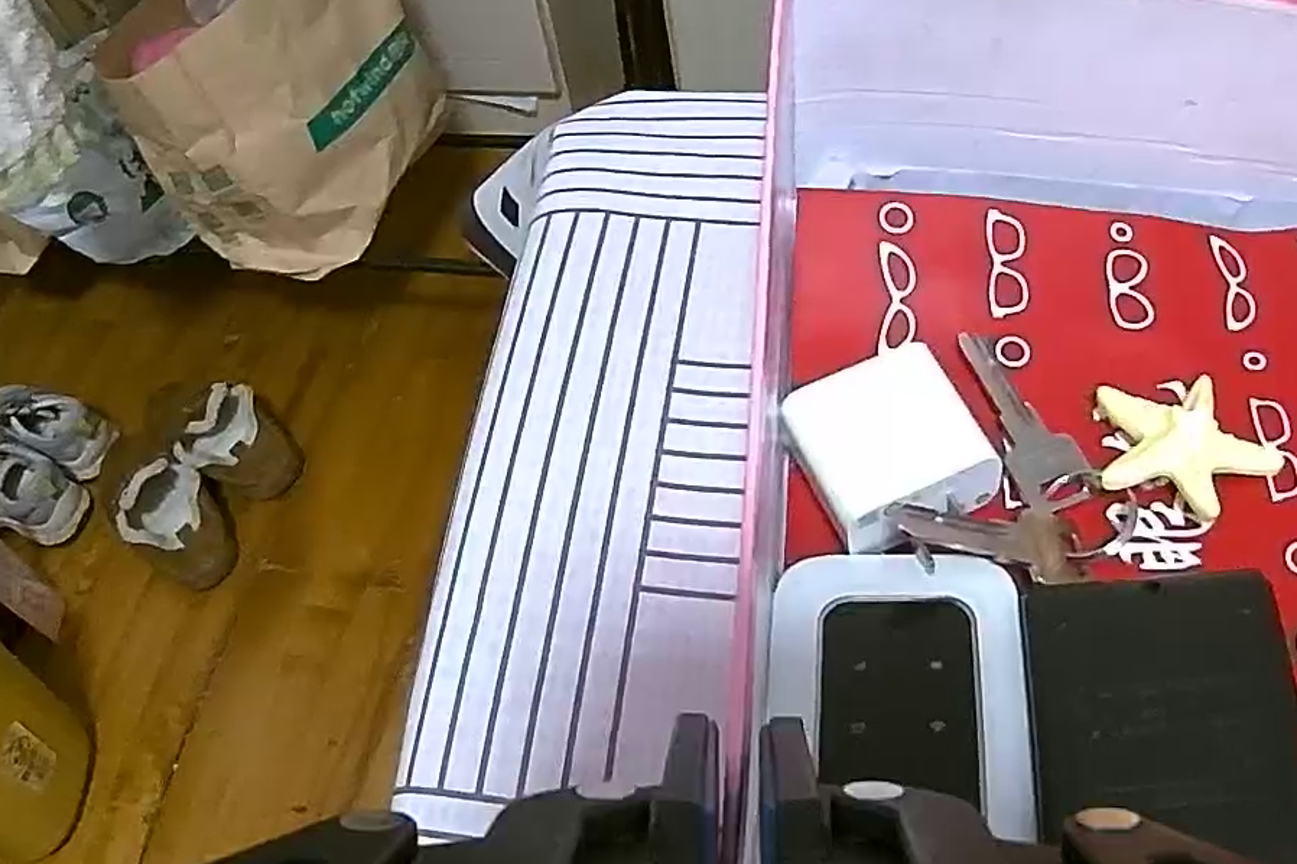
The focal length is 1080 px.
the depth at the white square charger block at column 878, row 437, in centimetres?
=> About 26.1 cm.
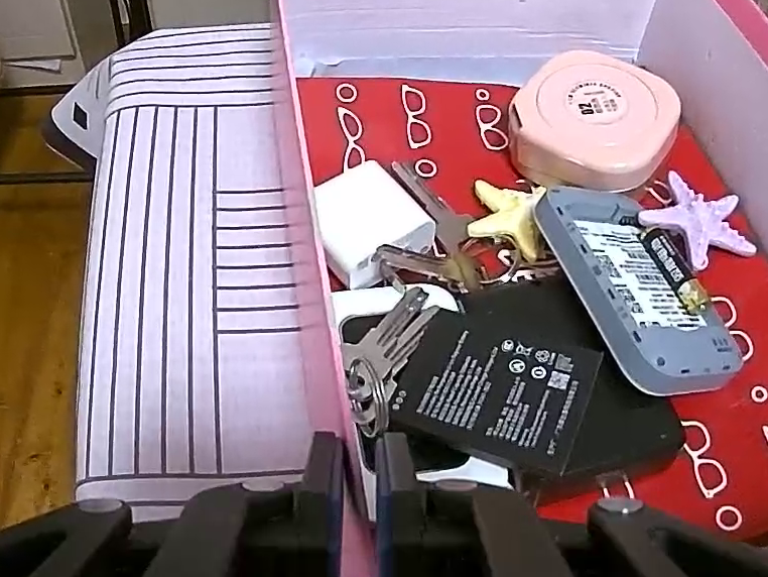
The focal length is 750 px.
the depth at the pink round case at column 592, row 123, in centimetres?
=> About 31.6 cm.
